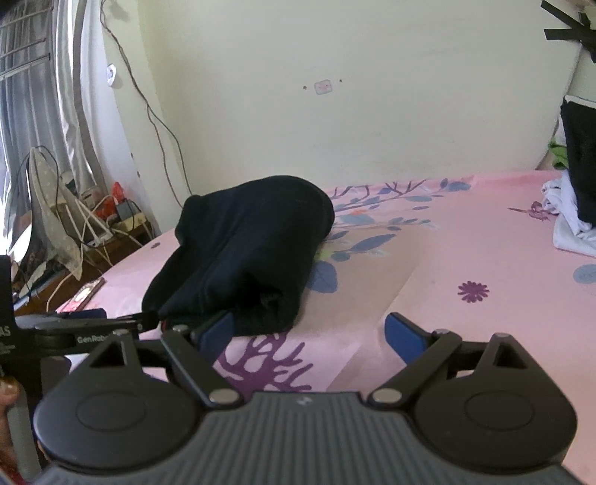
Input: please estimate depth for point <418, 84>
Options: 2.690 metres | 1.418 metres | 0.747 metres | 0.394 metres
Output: 0.394 metres
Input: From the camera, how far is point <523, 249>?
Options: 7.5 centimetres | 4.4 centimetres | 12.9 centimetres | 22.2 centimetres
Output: 22.2 centimetres
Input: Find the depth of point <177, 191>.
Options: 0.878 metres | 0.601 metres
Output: 0.878 metres
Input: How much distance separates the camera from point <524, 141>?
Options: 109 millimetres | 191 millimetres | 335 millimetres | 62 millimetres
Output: 335 millimetres
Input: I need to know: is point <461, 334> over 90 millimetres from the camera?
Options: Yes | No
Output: Yes
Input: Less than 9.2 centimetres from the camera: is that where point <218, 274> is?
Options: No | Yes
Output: No
